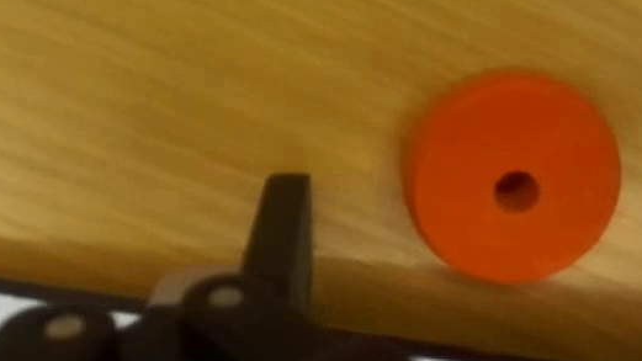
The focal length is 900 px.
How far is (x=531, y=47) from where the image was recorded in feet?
0.48

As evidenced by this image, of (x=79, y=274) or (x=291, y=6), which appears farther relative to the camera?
(x=79, y=274)

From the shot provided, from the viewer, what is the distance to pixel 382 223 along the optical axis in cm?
16.1

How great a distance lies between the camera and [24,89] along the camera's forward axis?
0.15 metres

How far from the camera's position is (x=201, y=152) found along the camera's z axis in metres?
0.16

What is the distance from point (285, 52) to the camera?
14.9 cm

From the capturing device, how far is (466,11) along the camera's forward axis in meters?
0.14

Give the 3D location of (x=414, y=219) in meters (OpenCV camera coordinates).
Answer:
(0.016, 0.007, 0.153)

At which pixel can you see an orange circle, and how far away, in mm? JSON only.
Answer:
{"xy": [513, 178], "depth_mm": 152}

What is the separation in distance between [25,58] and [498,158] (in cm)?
7.9

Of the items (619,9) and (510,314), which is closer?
(619,9)

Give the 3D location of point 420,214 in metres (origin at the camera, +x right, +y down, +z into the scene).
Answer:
(0.017, 0.006, 0.150)

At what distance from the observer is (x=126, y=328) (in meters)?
0.12

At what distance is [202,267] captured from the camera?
0.537 ft

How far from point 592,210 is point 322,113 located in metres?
0.05

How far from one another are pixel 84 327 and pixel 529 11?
0.274 feet

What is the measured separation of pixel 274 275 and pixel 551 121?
0.167 ft
